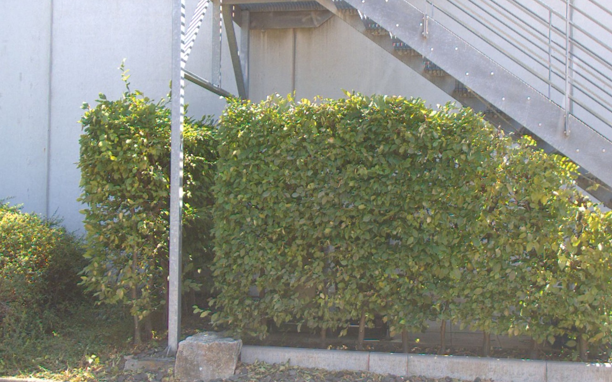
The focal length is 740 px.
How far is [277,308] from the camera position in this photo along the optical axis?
222 inches

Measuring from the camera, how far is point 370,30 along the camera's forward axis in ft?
21.4

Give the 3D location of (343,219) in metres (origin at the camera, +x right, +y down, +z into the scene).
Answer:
(0.31, 0.22, 5.94)

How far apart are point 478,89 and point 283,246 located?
189 cm

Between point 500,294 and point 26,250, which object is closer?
point 500,294

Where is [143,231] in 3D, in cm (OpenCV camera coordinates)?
(-141, 34, 642)

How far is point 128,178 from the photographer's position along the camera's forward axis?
20.1 ft

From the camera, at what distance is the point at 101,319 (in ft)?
22.1

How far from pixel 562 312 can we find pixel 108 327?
12.6 ft

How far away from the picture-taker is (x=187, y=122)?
660cm

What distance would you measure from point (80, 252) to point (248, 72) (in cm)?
250

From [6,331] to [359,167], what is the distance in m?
3.24

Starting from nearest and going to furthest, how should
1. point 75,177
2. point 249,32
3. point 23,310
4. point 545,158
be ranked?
point 545,158
point 23,310
point 249,32
point 75,177

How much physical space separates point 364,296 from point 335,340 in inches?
29.0

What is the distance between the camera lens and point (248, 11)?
7916 mm

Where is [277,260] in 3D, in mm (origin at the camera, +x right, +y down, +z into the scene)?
(-213, 506, 5601)

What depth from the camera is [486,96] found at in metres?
5.62

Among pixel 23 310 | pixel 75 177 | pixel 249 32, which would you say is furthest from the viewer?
pixel 75 177

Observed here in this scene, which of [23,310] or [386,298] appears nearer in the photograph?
[386,298]

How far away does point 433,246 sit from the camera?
544cm

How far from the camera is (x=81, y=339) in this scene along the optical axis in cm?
622

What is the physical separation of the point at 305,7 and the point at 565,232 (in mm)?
3944

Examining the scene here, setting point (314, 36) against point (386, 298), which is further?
point (314, 36)
